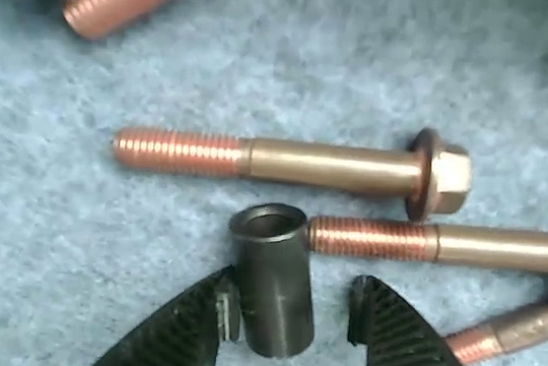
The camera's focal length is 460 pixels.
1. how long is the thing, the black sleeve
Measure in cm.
3.6
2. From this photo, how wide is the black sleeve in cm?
1.7
